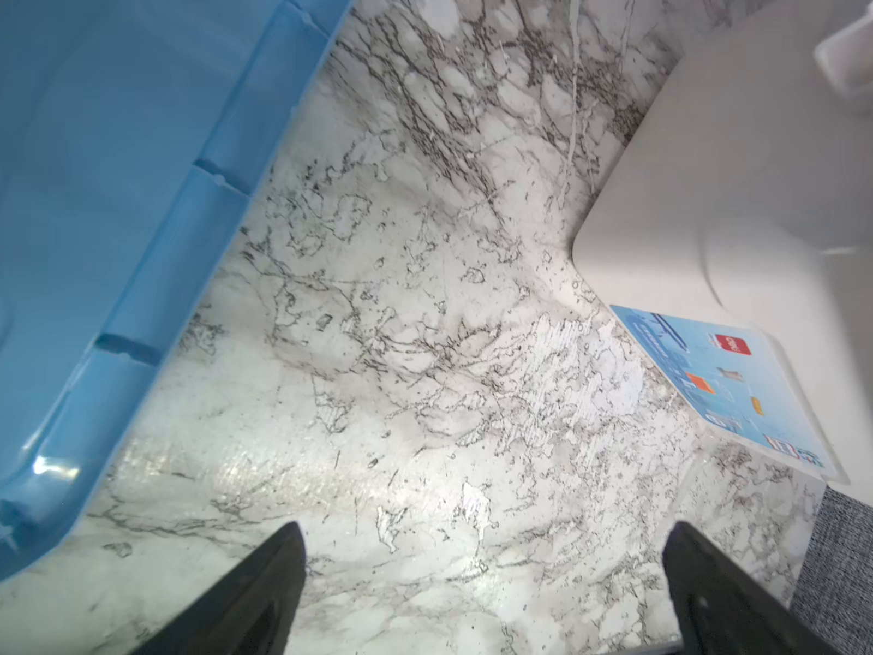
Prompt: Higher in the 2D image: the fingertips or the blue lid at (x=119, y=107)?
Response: the blue lid at (x=119, y=107)

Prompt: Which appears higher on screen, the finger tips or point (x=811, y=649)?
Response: the finger tips

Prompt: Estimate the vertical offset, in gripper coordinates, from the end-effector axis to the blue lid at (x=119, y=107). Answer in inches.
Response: up by 3.8 inches

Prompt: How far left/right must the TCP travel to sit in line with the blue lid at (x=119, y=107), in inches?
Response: left by 5.2 inches

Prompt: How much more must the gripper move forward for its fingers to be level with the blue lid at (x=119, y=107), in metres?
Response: 0.097 metres

